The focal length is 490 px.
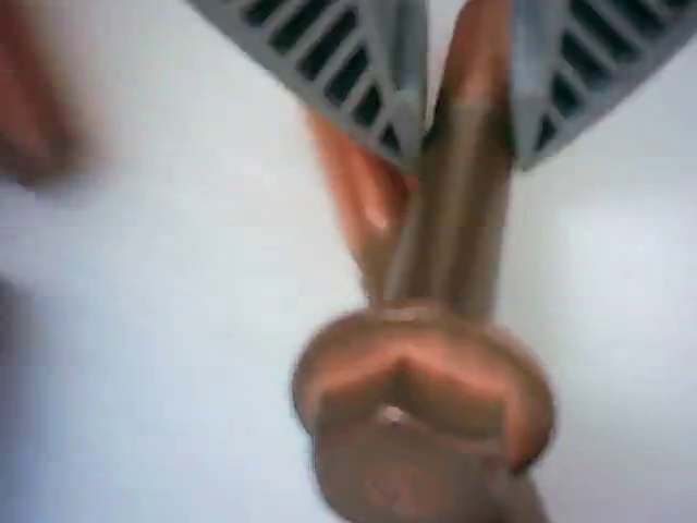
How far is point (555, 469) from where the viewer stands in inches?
6.75

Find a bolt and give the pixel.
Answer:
(424, 382)
